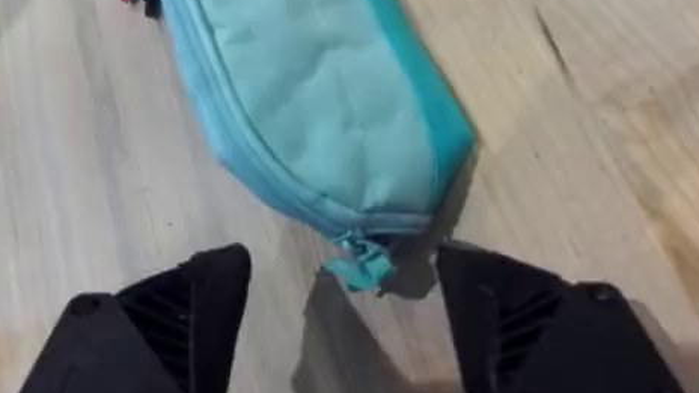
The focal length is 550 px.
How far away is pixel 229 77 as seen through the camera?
17.4 cm

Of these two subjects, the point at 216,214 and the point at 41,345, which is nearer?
the point at 216,214

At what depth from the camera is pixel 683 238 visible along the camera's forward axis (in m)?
0.185

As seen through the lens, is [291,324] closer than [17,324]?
Yes

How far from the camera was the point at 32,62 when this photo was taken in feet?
1.264

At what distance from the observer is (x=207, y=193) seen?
28.8 centimetres

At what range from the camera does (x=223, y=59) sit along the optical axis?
175 mm

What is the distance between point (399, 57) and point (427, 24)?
4.2 cm

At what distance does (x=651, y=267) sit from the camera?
187mm

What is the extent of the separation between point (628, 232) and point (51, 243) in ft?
1.057

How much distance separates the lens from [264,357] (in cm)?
25.5

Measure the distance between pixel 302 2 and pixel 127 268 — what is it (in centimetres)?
18.9

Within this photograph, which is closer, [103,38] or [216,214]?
[216,214]

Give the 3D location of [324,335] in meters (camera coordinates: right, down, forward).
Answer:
(-0.011, 0.061, 0.241)

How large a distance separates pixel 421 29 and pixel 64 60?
25.4 cm

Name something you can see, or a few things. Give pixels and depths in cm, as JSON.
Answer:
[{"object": "bag", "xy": [302, 76], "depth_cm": 18.3}]

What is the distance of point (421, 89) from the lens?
0.210 m

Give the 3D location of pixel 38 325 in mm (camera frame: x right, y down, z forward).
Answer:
(-193, 81, 336)
